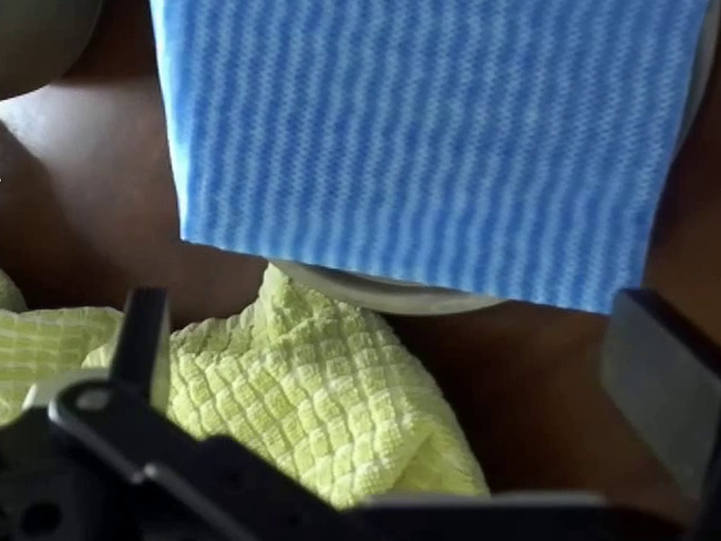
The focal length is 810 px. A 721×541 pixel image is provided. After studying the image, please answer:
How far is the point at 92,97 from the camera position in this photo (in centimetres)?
35.0

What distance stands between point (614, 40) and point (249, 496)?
16.6cm

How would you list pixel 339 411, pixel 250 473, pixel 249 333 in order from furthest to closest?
pixel 249 333, pixel 339 411, pixel 250 473

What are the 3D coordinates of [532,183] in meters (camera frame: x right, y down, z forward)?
(0.045, -0.023, 0.224)

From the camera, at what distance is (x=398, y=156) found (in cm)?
22.3

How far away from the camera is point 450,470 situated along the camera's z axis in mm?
252

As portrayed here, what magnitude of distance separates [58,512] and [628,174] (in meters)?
0.168

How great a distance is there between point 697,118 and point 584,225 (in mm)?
49

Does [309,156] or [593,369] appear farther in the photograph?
[593,369]

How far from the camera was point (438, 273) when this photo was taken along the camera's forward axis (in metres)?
0.233

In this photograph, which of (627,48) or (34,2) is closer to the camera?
(627,48)

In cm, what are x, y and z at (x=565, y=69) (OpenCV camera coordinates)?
(5.1, -5.2, 21.5)

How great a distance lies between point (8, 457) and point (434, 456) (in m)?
0.164

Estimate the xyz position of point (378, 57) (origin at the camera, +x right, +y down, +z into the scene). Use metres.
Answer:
(0.004, -0.056, 0.214)

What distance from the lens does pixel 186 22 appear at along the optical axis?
8.25 inches

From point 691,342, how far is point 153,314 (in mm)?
90

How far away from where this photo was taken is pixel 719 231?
24.8 cm

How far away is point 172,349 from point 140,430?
0.715 ft

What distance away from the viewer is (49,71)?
326 mm

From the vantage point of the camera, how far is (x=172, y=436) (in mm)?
100

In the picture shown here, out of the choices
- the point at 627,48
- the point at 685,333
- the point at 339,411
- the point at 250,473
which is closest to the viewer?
the point at 250,473

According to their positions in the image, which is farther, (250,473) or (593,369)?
(593,369)

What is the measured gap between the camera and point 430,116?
21.9cm
